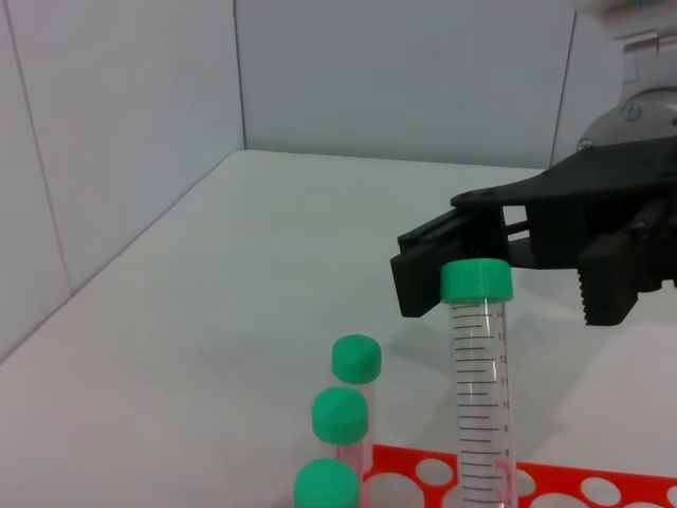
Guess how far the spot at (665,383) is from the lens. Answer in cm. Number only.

42.8

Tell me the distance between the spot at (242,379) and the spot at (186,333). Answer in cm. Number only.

6.7

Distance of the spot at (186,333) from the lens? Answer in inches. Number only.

18.4

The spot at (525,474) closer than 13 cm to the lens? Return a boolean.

False

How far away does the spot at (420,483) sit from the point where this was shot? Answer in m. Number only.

0.285

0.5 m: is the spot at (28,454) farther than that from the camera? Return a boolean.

False

